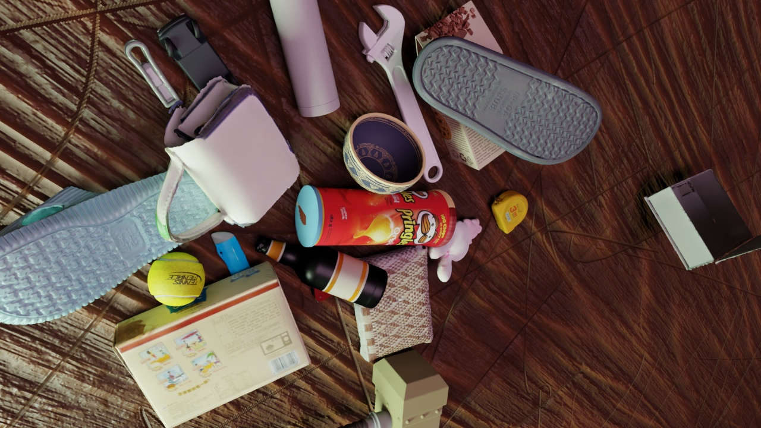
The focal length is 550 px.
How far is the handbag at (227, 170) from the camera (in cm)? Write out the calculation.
Edge pixels: (215, 78), (215, 227)
Actual size across the view ≈ 16.6 cm
Size in the image = 227 - 78 = 149 px
Depth = focal length · actual size / size in the image = 550 · 16.6 / 149 = 61.3 cm
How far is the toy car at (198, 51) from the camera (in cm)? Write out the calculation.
Edge pixels: (182, 14), (230, 82)
Actual size across the view ≈ 9.2 cm
Size in the image = √((230 - 182)² + (82 - 14)²) = 83 px
Depth = focal length · actual size / size in the image = 550 · 9.2 / 83 = 61.0 cm
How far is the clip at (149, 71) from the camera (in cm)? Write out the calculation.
Edge pixels: (128, 40), (177, 106)
Actual size across the view ≈ 8.9 cm
Size in the image = √((177 - 128)² + (106 - 40)²) = 82 px
Depth = focal length · actual size / size in the image = 550 · 8.9 / 82 = 59.7 cm
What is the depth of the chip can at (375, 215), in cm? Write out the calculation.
Edge pixels: (294, 215), (456, 215)
Actual size across the view ≈ 22.6 cm
Size in the image = 456 - 294 = 162 px
Depth = focal length · actual size / size in the image = 550 · 22.6 / 162 = 76.7 cm
